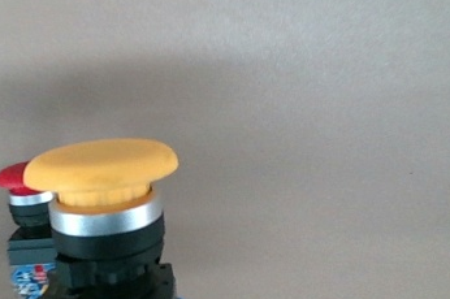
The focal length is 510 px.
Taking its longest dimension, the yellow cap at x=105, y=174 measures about 3.8 cm.
